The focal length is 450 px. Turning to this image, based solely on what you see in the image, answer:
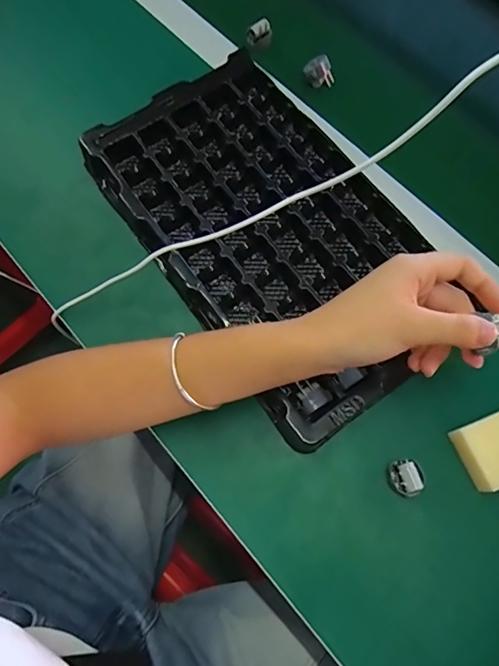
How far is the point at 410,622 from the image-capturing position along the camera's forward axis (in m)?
0.323

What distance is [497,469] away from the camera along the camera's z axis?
0.344m

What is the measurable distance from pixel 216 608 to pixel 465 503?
1.007ft

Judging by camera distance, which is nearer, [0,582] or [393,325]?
[393,325]

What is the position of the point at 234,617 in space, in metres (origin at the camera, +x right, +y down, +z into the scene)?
(-0.017, 0.309, 0.494)

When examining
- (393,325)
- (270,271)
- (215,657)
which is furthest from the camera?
(215,657)

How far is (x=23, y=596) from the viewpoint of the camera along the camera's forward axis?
0.412 meters

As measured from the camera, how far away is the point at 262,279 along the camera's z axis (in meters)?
0.412

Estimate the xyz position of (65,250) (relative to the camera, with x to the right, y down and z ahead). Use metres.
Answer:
(-0.175, -0.079, 0.433)

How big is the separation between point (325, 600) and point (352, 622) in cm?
2.3

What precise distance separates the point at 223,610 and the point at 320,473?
0.247 m

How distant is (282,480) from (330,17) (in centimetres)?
79.6

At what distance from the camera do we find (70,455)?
511 millimetres

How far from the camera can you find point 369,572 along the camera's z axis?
0.343 m

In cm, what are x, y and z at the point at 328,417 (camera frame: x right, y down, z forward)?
(6.1, 6.5, 35.2)

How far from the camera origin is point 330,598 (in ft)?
1.106

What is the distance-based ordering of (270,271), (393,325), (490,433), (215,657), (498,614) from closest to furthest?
(393,325) → (498,614) → (490,433) → (270,271) → (215,657)

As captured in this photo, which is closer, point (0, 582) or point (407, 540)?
point (407, 540)

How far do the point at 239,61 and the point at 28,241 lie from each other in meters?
0.281

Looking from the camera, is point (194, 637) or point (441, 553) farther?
point (194, 637)

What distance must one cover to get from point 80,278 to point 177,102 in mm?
202

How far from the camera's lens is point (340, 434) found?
378 millimetres

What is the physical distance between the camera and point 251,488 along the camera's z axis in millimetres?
370
